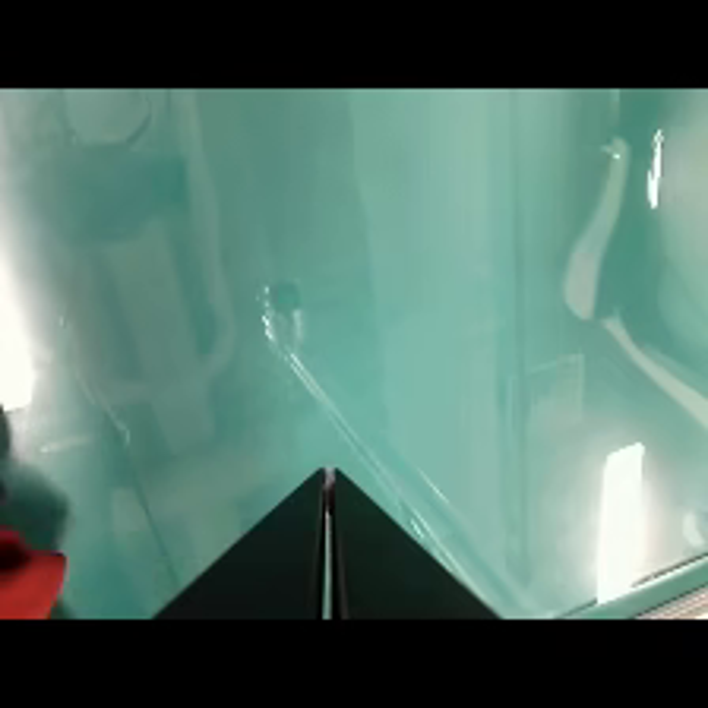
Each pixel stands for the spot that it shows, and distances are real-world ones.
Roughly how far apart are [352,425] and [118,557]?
4.72 inches

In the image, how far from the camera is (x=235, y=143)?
278 millimetres

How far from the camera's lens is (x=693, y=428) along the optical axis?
16.66 inches

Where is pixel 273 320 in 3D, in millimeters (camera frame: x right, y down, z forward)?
(-23, -19, 312)

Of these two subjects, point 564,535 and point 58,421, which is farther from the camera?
point 564,535

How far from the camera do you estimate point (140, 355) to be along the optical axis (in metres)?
0.300

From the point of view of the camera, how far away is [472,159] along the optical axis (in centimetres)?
31.1

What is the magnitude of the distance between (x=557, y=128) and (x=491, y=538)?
213 mm

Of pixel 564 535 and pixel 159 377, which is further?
pixel 564 535

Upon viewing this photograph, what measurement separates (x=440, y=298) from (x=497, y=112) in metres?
0.080

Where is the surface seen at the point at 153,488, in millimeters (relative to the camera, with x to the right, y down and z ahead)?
(-76, 53, 328)

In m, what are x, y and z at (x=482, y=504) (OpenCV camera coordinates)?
(0.079, 0.072, 0.395)

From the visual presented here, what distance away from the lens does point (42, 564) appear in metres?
0.283

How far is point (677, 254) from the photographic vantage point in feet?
1.205

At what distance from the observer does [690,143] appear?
0.343 metres

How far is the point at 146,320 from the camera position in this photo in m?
0.295

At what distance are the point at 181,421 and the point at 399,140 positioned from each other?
145mm

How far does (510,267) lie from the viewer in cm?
34.0

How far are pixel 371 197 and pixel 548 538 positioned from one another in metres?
0.228

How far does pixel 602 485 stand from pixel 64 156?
31.9 centimetres
